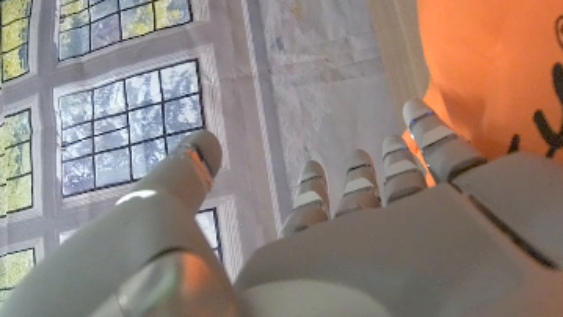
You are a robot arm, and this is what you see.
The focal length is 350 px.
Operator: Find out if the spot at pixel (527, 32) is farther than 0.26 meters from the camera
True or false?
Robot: false
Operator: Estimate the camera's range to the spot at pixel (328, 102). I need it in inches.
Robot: 21.2 inches
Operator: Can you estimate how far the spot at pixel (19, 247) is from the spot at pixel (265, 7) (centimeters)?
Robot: 57.1 centimeters
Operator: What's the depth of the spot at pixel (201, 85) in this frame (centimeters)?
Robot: 57.4 centimeters
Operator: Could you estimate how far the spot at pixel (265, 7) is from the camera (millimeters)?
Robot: 574 millimeters
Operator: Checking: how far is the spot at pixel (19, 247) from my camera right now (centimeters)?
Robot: 64.0 centimeters
